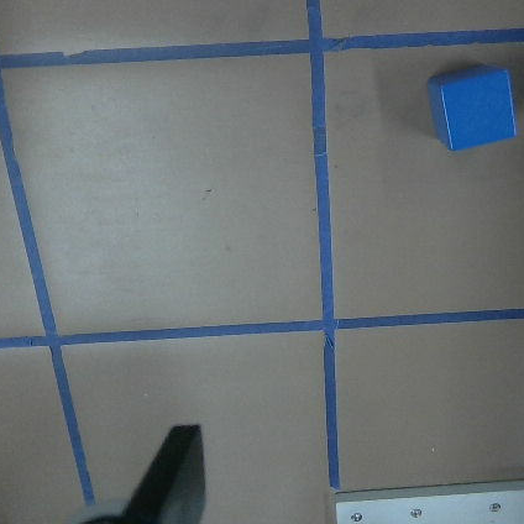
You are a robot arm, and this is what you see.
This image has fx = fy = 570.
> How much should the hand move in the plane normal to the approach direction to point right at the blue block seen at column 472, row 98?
8.7 cm to the right and 12.1 cm up
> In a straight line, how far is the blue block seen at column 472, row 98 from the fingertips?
29.9 cm
